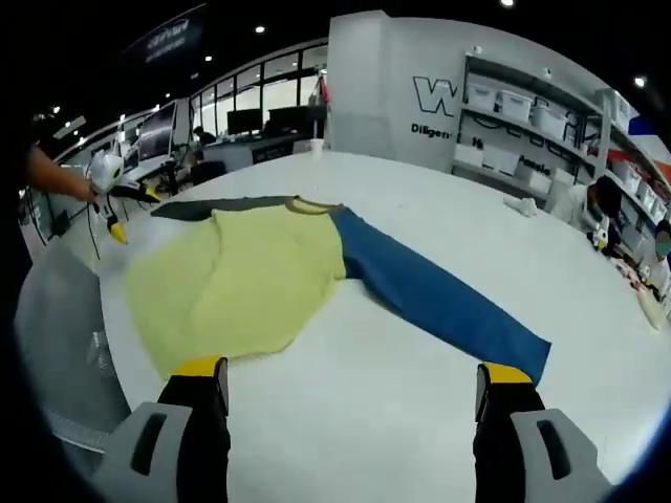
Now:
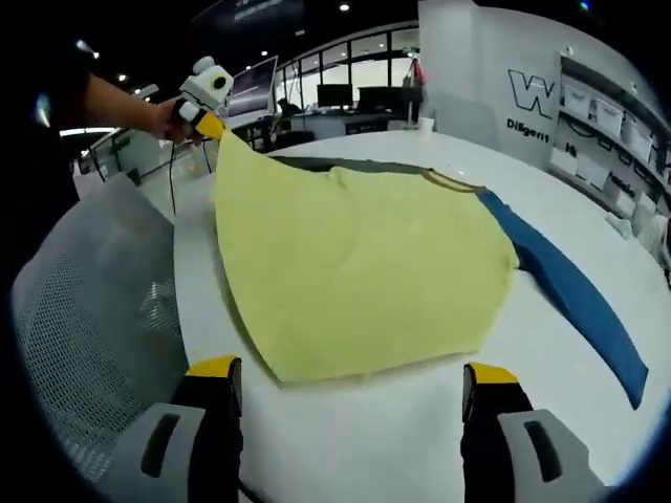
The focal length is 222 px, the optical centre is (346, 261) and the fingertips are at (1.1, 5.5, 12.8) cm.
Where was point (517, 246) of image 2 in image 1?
[346, 259]
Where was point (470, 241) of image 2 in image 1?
[300, 262]
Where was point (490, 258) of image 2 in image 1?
[315, 274]
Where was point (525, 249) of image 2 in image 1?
[353, 260]
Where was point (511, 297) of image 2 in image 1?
[327, 305]
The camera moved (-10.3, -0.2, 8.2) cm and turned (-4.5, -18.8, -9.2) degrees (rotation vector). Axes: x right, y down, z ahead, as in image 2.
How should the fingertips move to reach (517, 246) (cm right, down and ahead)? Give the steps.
In image 1: (346, 259)
Lens distortion: too large to triangulate
Estimated depth ~ 21.3 cm
Right of the camera ~ 20.8 cm
Down from the camera ~ -1.8 cm
From the fingertips = (right, down, depth) - fingertips = (20.8, -1.8, 21.3) - (1.1, 5.5, 12.8) = (19.7, -7.3, 8.5) cm
If I closed now, would that point be between the fingertips? no
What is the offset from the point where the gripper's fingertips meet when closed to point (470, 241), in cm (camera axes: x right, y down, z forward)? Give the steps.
In image 1: (300, 262)
Lens distortion: too large to triangulate
Estimated depth ~ 22.9 cm
Right of the camera ~ 14.3 cm
Down from the camera ~ -2.3 cm
From the fingertips = (right, down, depth) - fingertips = (14.3, -2.3, 22.9) - (1.1, 5.5, 12.8) = (13.2, -7.8, 10.1) cm
If I closed now, would that point be between the fingertips? no
